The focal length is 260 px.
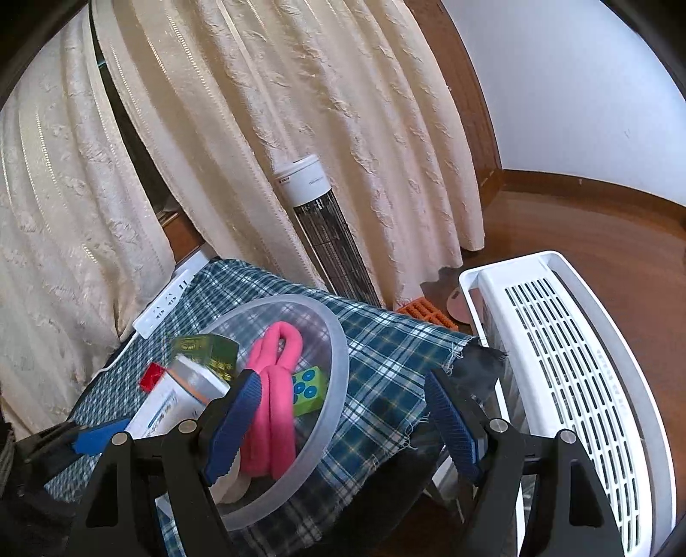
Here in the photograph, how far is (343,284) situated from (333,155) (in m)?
0.406

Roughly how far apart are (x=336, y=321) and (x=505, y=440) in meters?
0.146

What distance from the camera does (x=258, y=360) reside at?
19.2 centimetres

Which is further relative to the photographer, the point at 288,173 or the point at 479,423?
the point at 288,173

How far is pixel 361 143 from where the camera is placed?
26.53 inches

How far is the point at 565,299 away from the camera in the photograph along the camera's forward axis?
0.926 ft

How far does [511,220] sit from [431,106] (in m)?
1.025

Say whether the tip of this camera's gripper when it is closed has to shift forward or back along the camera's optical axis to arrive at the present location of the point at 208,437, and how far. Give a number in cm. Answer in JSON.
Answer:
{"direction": "back", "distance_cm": 6.3}

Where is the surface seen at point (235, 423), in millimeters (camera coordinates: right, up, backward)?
(-39, -44, -82)

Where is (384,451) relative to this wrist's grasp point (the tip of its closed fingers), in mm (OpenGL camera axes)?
(22, -49, -3)

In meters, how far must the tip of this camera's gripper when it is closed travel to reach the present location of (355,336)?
0.090

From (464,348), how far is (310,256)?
56.0 cm

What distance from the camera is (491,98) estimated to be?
1.398m

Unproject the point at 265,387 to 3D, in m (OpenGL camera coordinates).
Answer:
(-0.054, -0.058, -0.169)

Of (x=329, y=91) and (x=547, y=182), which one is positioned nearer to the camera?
(x=329, y=91)

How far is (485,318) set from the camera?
1.233ft

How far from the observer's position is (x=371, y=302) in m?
0.843

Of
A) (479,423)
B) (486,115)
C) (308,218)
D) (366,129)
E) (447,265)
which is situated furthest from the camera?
(486,115)

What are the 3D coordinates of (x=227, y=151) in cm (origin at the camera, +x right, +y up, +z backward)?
(-24.1, 31.0, -44.2)

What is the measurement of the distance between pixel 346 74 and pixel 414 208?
1.937 ft

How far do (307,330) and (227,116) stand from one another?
47.1 centimetres

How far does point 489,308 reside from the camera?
14.15 inches

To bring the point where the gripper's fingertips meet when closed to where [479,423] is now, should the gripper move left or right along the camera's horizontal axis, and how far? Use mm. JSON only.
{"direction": "right", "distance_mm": 43}

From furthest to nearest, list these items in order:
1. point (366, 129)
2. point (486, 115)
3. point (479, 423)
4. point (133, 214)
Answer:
point (486, 115) → point (366, 129) → point (133, 214) → point (479, 423)

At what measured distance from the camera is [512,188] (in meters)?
1.802

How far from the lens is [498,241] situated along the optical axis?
1.374 m

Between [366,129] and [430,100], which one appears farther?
[430,100]
